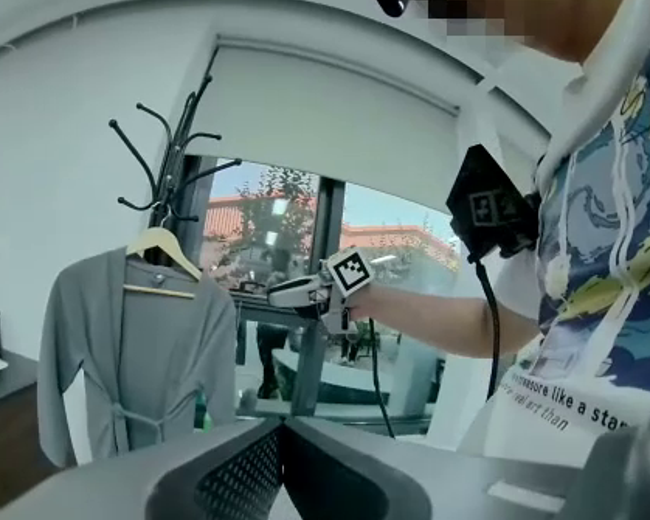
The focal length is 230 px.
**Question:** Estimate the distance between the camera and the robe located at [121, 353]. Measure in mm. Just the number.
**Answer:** 394

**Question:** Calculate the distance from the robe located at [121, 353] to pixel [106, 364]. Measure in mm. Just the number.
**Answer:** 46

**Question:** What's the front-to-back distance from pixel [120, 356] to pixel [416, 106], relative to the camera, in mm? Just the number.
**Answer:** 1007

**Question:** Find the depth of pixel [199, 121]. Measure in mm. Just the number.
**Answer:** 1005

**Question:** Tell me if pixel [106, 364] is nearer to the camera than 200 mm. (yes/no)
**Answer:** No.

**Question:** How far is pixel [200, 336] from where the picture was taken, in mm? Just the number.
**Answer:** 506

